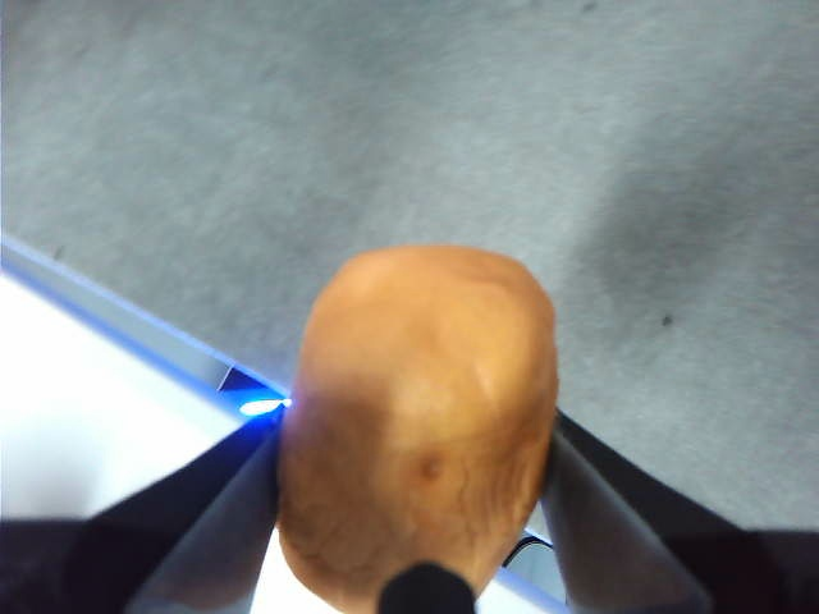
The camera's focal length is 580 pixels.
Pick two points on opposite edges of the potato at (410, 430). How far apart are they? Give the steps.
True size ≈ 4.9 cm
Edges: (289, 408), (545, 455)
Size in pixels = √((545 − 289)² + (455 − 408)²) = 260 px
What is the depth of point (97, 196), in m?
0.347
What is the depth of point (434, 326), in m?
0.100
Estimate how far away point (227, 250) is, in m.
0.334
